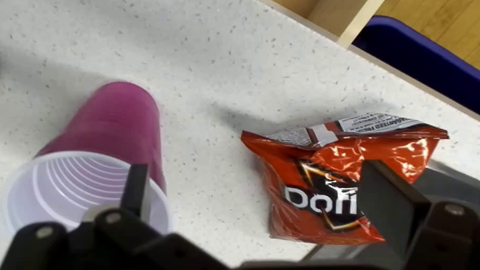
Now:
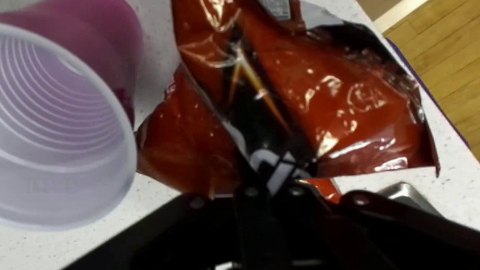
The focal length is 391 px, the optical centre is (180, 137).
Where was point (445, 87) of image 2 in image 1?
[478, 31]
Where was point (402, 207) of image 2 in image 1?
on the gripper
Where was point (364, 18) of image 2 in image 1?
[325, 41]
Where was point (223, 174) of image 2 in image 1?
moved
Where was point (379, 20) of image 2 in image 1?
[346, 30]
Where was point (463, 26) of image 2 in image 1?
out of view
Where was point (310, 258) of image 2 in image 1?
on the gripper
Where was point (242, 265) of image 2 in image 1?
on the gripper
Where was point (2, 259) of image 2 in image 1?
out of view
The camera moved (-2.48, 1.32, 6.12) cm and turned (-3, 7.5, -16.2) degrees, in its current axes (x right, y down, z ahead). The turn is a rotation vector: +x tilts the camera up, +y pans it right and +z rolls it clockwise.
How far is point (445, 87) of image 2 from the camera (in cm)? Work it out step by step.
Same point in image 1: (478, 31)
Lens distortion: small
With the camera's turn undone = (478, 31) rotated by (3, -7.5, 16.2) degrees = (425, 94)
Disparity in x = 425 − 445 = -20 px
Pixels from centre = 425 − 180 = 245 px
Depth = (focal length × move right − pixels from centre × move ahead) ÷ disparity = (391 × (-2.48) − 245 × 6.12) ÷ (-20) = (-969.68 − 1499.4) ÷ (-20) = -2469.08 ÷ (-20) = 123.5 cm
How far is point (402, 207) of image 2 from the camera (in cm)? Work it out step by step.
Same point in image 1: it moves with the camera, so can't triangulate
Depth ≈ 11.9 cm
